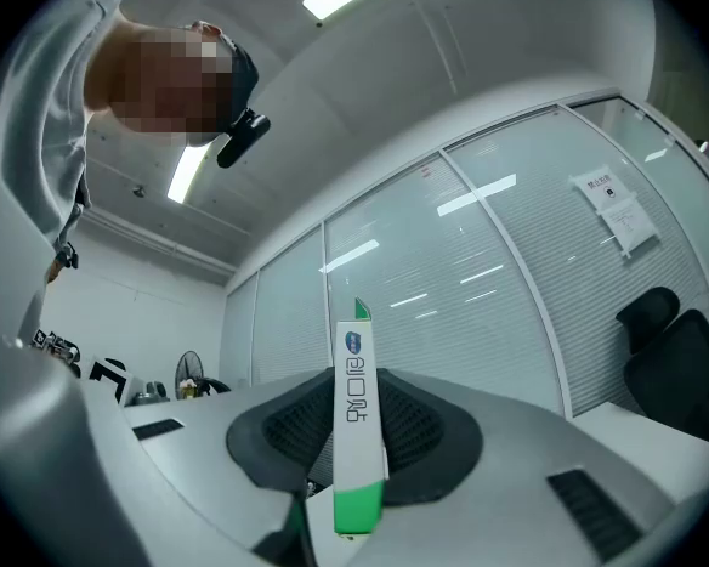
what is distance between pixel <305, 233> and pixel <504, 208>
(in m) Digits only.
1.67

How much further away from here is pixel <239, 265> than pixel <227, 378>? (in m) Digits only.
0.82

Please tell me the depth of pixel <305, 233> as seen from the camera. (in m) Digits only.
1.81

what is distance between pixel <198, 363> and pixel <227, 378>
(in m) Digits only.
0.45

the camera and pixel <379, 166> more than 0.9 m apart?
Yes

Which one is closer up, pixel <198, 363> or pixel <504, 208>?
pixel <504, 208>

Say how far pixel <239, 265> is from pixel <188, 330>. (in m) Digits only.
1.40

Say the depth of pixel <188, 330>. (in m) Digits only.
2.31

